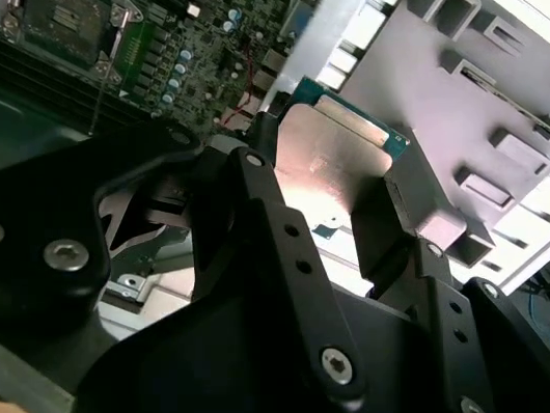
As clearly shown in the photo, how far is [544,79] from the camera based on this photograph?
1.089ft

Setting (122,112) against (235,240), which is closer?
(235,240)

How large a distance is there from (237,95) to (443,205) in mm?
184

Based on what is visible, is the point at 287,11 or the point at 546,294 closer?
the point at 287,11

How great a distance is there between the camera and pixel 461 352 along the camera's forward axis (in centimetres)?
7.9

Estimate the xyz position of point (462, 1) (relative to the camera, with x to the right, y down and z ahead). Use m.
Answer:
(0.132, -0.144, 0.278)

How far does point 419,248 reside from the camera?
0.383 feet

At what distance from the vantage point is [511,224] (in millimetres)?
426

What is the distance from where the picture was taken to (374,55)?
1.086 ft

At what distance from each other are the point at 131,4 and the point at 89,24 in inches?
1.47

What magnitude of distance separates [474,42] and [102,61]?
0.982 ft

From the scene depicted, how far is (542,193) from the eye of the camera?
1.321 feet

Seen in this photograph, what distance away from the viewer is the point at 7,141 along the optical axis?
32.3 cm

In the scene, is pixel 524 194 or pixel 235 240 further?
pixel 524 194

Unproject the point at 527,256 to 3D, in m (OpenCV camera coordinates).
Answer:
(0.283, 0.057, 0.449)

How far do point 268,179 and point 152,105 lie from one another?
276 millimetres

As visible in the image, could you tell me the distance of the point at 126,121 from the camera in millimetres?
359

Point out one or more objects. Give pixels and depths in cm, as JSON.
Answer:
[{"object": "socket", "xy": [60, 4], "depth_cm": 30.8}, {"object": "chip", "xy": [335, 153], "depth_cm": 14.3}, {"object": "grey fixture block", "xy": [522, 92], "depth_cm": 34.0}, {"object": "green board", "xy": [195, 44], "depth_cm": 32.0}]
